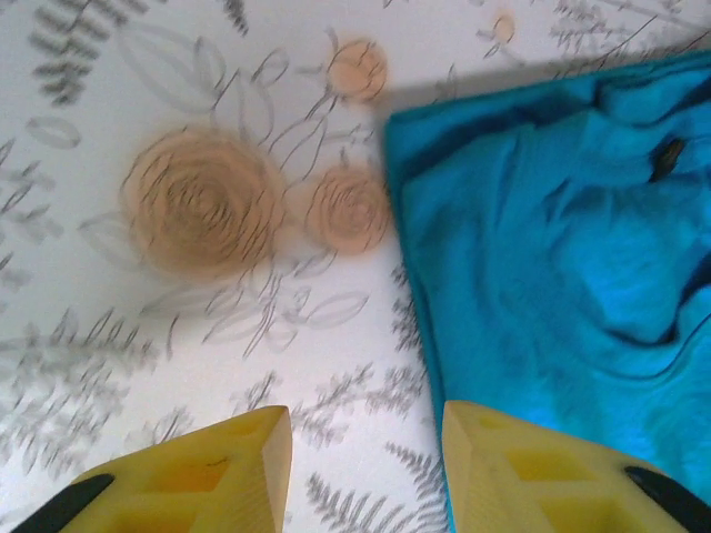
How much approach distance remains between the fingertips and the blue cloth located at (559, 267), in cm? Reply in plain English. Moving straight along its axis, the tool tip reaches the level of the blue cloth located at (559, 267) after 7.0 cm.
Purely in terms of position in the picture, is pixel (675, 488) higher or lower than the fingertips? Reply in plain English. In the picture, pixel (675, 488) appears lower than the fingertips.
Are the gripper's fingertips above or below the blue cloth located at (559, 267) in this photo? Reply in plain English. The gripper's fingertips appear below the blue cloth located at (559, 267) in the photo.
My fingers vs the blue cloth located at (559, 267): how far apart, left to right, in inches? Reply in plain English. The lateral move that lines the hand up with the blue cloth located at (559, 267) is 2.8 in to the right.
